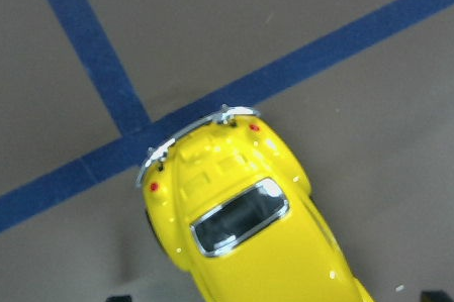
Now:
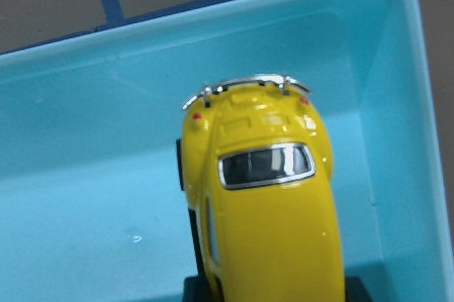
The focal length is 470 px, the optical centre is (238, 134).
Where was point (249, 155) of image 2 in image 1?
moved
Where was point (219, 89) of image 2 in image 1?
moved
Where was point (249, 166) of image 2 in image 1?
moved
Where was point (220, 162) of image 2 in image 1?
moved
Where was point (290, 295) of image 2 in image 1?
moved
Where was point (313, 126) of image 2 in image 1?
moved
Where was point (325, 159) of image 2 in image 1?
moved
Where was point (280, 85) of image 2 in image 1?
moved
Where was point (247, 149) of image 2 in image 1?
moved
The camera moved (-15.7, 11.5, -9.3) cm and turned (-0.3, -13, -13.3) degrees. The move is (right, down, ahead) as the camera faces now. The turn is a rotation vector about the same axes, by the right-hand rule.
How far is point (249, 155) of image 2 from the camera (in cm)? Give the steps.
In image 1: it moved, so can't triangulate
Estimated depth ≈ 12.9 cm
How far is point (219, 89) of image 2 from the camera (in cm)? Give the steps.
In image 1: it moved, so can't triangulate
Estimated depth ≈ 14.3 cm
